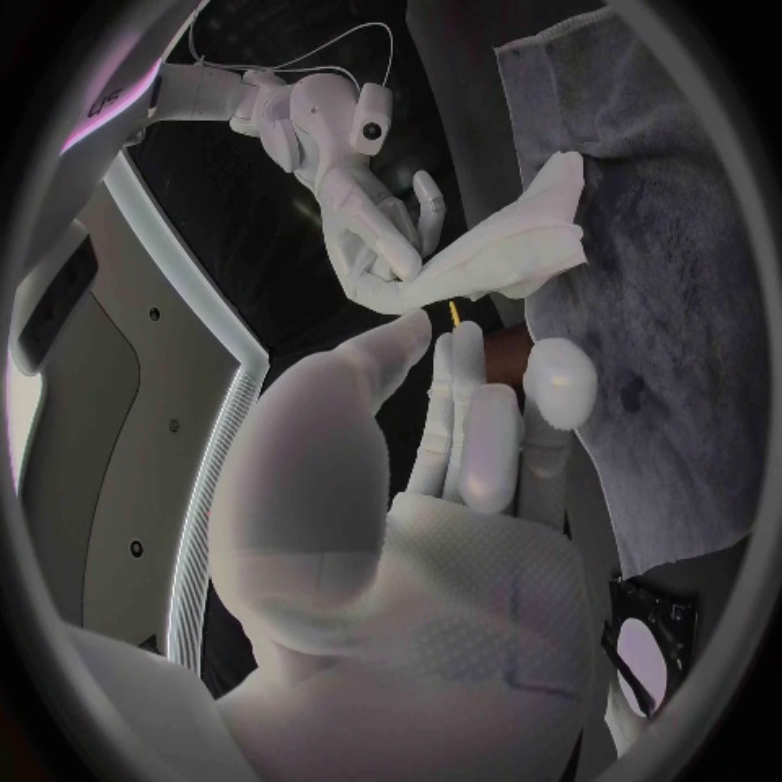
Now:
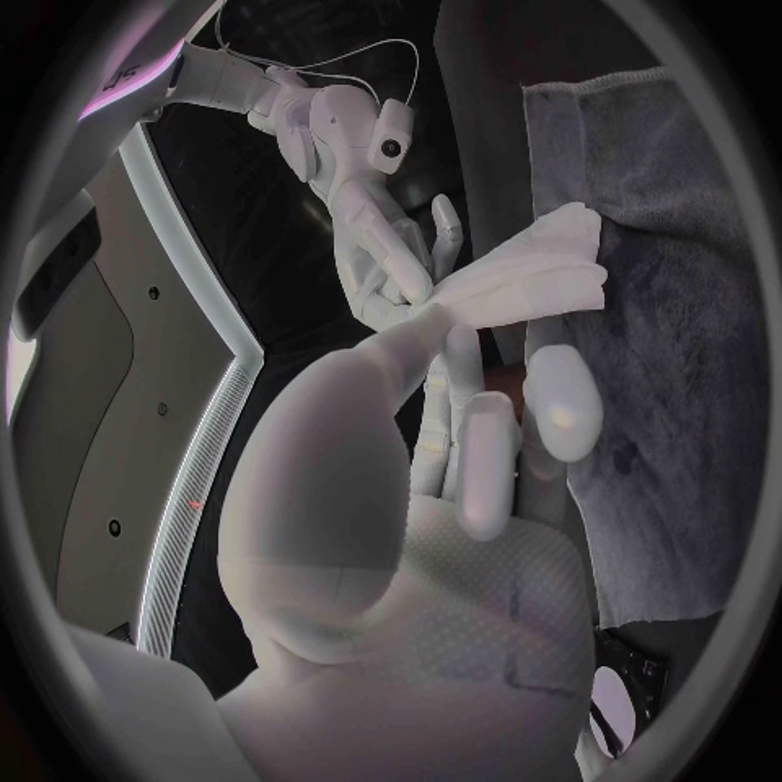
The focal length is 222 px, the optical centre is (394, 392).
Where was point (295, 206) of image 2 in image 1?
[285, 204]
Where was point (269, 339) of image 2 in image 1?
[273, 342]
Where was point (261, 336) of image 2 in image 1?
[264, 340]
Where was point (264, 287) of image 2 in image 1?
[263, 291]
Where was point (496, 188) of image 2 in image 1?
[481, 154]
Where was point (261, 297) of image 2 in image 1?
[260, 301]
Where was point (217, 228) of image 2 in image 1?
[210, 241]
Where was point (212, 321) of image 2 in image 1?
[214, 333]
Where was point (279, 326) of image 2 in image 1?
[281, 327]
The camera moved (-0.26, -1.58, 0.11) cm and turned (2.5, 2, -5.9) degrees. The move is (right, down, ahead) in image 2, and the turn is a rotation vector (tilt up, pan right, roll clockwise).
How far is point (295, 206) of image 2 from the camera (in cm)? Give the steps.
Match in image 1: (285, 204)
Lens distortion: too large to triangulate
Estimated depth: about 86.9 cm
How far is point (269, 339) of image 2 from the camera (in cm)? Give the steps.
Match in image 1: (273, 342)
Lens distortion: too large to triangulate
Estimated depth: about 152.9 cm
